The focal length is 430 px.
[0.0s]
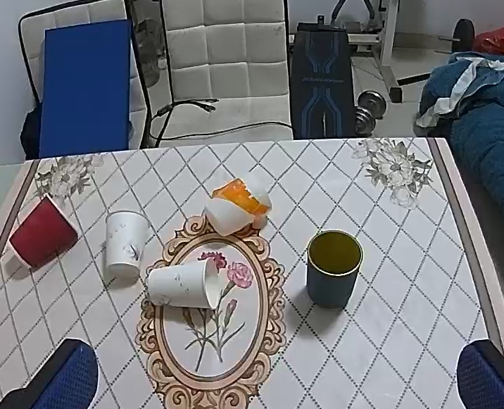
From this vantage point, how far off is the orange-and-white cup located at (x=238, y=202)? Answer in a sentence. It's roughly 67.8 centimeters from the lens.
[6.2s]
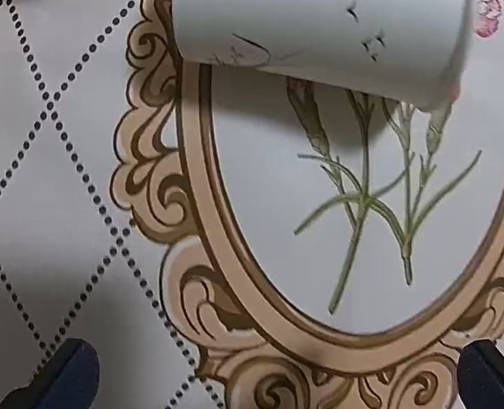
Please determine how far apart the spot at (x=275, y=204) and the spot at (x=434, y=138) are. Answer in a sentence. My estimate is 7.6 centimeters.
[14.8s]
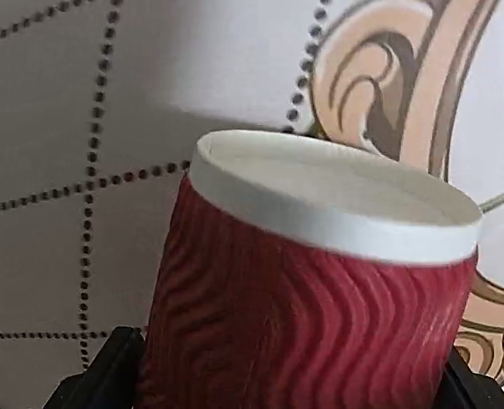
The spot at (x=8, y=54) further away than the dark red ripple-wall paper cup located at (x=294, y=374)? yes
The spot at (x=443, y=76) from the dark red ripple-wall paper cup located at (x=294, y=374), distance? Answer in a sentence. I'd say 8.2 centimeters.
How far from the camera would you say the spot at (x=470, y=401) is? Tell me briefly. 7.3 centimeters or so.
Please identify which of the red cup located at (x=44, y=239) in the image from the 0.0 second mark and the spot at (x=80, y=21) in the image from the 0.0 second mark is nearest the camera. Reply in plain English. The red cup located at (x=44, y=239) in the image from the 0.0 second mark, by the look of it.
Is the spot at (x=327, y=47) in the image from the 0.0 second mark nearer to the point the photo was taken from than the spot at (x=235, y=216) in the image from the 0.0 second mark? no
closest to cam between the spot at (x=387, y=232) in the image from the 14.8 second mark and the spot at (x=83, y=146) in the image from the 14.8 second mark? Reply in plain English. The spot at (x=387, y=232) in the image from the 14.8 second mark.
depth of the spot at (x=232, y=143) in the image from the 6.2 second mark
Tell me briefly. Around 17.3 centimeters.
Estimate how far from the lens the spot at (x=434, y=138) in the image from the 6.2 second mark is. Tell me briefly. About 17.9 centimeters.
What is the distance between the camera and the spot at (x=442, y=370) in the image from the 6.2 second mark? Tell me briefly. 18.7 centimeters.
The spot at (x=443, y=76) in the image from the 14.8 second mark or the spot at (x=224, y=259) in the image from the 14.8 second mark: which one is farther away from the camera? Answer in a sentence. The spot at (x=443, y=76) in the image from the 14.8 second mark is deeper.
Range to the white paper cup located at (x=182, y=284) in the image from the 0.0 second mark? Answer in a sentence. The white paper cup located at (x=182, y=284) in the image from the 0.0 second mark sits about 59.2 centimeters away.
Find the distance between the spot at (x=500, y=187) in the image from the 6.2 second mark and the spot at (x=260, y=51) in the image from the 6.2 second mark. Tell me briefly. Straight line: 13.2 centimeters.
